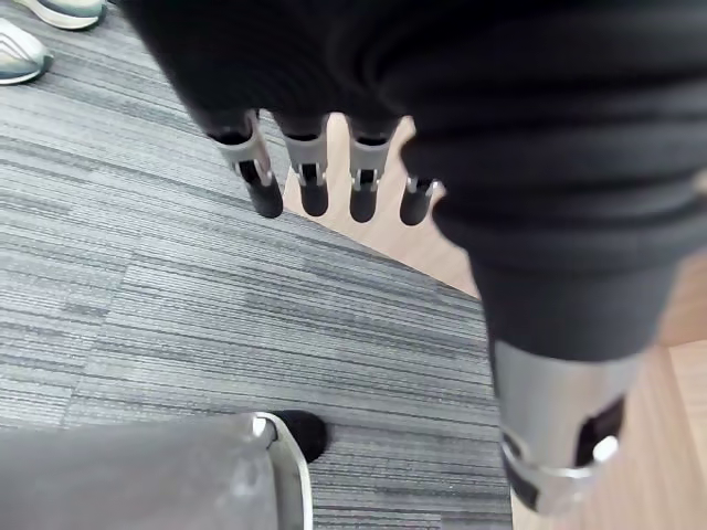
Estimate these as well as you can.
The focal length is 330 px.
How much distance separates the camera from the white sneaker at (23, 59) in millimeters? 491
